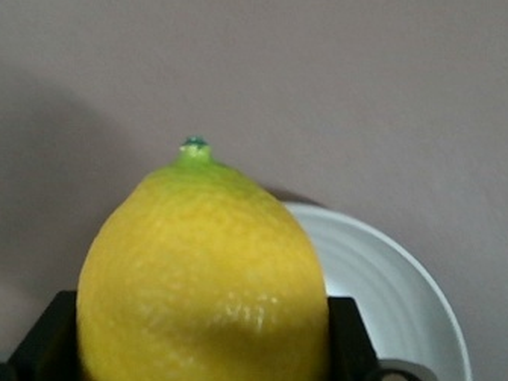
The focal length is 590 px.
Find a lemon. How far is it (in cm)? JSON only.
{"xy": [202, 313], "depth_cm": 12.1}
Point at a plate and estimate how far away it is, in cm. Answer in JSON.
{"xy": [408, 314], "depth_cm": 28.5}
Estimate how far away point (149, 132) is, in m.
0.280
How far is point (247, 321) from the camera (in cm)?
12.2
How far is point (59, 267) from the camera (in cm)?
27.1
